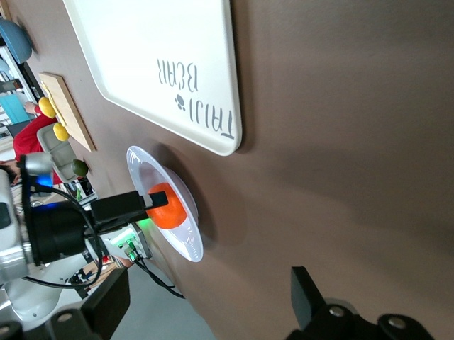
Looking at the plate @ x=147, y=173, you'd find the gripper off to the right in this shot.
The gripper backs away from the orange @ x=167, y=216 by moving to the right.
